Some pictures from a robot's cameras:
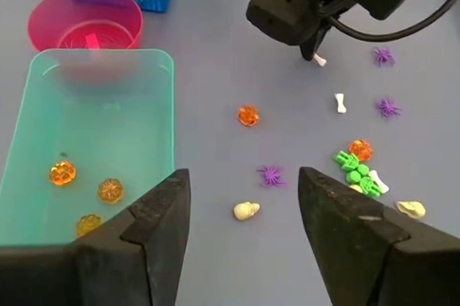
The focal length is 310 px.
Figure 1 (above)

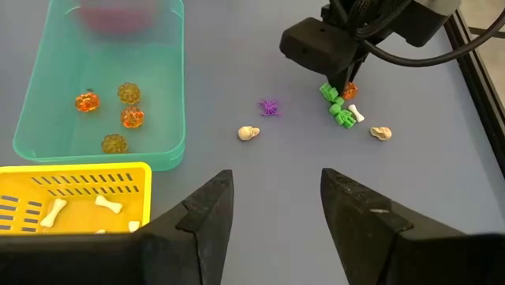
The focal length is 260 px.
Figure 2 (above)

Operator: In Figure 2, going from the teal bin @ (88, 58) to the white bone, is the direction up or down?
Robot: down
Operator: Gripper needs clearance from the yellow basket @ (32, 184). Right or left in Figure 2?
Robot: right
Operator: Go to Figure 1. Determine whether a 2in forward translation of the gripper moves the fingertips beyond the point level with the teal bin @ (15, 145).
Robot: No
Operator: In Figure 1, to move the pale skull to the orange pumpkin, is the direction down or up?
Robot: up
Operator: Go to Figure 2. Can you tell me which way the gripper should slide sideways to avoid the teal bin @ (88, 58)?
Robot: right
